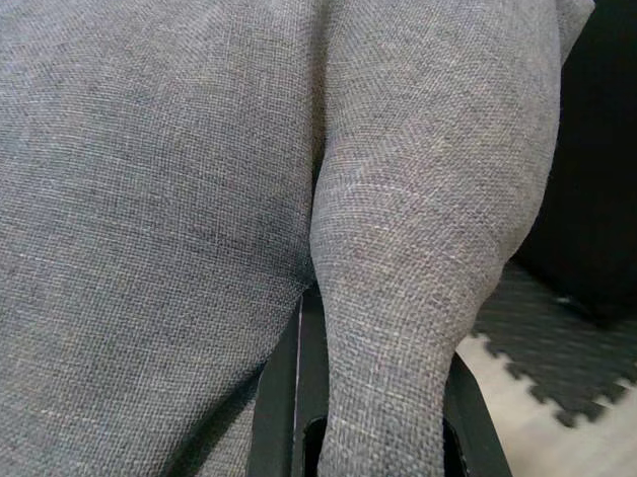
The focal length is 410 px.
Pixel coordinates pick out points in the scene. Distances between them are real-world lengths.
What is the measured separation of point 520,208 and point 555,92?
3.9 cm

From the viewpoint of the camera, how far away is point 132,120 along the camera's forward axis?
8.7 centimetres

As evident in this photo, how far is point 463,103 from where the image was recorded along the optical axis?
86 mm

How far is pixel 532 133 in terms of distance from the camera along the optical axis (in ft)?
0.290

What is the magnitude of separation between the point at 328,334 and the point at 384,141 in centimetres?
4.0

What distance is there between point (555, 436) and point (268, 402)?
0.722 meters

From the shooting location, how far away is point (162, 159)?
86 millimetres

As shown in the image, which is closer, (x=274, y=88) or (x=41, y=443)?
(x=41, y=443)

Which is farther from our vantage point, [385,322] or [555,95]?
[555,95]

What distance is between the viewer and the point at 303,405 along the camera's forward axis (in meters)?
0.063

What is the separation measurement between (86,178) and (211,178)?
2.5 centimetres

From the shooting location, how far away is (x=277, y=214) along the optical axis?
9.4cm

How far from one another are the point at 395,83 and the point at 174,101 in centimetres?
4.8

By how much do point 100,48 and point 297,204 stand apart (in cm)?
5.8

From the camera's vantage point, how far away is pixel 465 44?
0.306 ft

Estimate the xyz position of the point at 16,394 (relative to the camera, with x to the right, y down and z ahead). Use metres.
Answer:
(-0.053, 0.028, 0.073)

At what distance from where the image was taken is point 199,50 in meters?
0.096

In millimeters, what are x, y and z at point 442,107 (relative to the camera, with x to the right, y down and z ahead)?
(26, -27, 85)

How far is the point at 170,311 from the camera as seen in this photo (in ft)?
0.272

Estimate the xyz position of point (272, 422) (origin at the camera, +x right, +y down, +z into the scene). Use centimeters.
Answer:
(-0.7, 2.8, 6.3)
